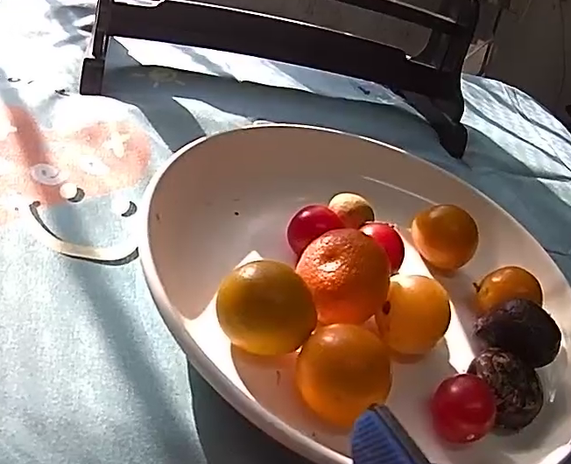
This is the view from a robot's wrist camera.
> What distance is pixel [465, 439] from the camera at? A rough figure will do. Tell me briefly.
The distance from the camera to pixel [465, 439] is 21 centimeters.
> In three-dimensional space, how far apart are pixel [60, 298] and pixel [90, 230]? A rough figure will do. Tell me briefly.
The distance of pixel [60, 298] from pixel [90, 230] is about 5 centimeters.
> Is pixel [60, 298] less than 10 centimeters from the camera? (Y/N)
N
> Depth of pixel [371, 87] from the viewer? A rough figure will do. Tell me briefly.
The camera sees pixel [371, 87] at a depth of 59 centimeters.
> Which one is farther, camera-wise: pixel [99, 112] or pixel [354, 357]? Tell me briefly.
Given pixel [99, 112] and pixel [354, 357], the farther one from the lens is pixel [99, 112].
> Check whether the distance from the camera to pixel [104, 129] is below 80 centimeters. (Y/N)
Y
